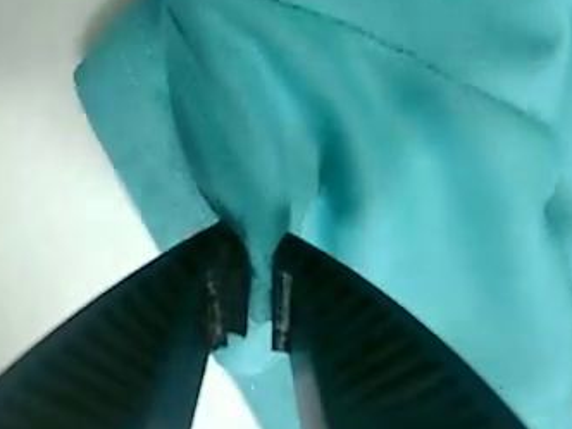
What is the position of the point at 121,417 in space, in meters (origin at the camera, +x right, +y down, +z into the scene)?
(-0.018, 0.023, 0.090)

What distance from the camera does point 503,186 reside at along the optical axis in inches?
6.06

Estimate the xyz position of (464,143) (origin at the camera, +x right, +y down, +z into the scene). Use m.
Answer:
(0.034, -0.014, 0.151)

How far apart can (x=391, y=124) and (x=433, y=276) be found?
0.034 m

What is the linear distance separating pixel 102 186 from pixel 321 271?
67mm

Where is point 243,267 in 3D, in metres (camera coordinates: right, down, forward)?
(-0.007, 0.008, 0.126)

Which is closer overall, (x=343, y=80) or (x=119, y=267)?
(x=343, y=80)

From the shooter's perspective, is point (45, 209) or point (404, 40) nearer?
point (404, 40)

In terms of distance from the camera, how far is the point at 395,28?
0.471 ft

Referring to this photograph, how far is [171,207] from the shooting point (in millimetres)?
160

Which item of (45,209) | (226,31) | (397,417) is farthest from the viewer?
(45,209)

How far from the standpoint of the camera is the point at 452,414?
92 millimetres

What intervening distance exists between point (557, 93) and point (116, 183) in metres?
0.092

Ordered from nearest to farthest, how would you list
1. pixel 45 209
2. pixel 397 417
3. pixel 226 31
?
pixel 397 417 < pixel 226 31 < pixel 45 209

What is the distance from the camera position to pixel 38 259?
179mm

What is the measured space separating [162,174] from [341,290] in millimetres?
55

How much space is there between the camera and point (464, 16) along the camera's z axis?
0.141 m

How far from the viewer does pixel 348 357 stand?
0.102 metres

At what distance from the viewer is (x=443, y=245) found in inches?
6.30

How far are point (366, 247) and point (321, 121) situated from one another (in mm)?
27

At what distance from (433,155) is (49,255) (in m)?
0.089

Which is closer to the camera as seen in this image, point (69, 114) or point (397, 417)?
point (397, 417)

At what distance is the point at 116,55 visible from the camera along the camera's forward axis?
0.483 ft
